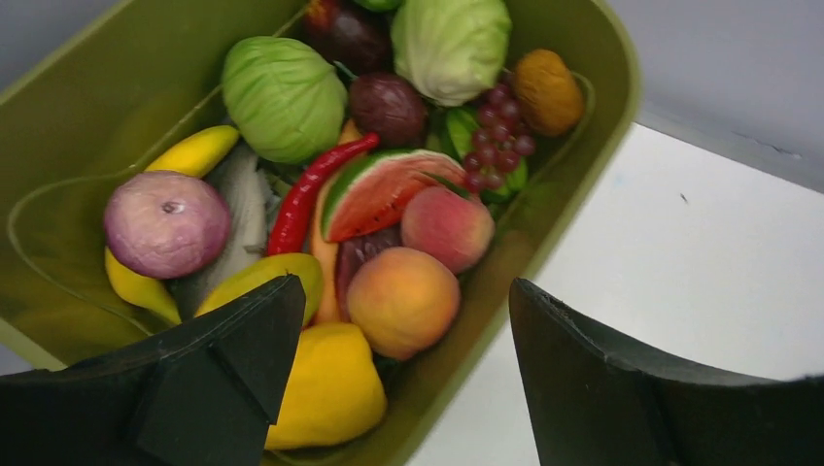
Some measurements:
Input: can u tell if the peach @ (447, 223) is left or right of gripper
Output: Right
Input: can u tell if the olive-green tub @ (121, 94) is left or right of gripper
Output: Left
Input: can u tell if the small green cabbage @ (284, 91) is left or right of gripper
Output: Left
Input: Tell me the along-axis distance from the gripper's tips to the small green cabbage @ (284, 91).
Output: Around 18.0 cm
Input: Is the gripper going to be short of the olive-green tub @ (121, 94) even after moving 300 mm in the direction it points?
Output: No
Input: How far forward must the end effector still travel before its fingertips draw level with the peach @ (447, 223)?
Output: Around 12.0 cm
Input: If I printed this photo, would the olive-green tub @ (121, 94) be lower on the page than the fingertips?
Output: No
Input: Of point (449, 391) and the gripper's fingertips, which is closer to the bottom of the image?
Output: Point (449, 391)
